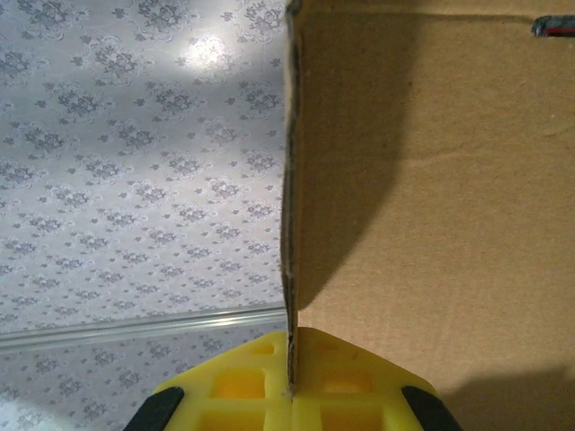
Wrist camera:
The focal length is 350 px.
Q: What depth would a depth sensor at the camera report for pixel 43,93 in centimeters? Digits only.
A: 47.3
Q: What distance is pixel 107,233 from the camera at in centimeters? Digits only.
A: 67.1
Q: 70 centimeters — is pixel 99,127 closer than that to the camera?
A: yep
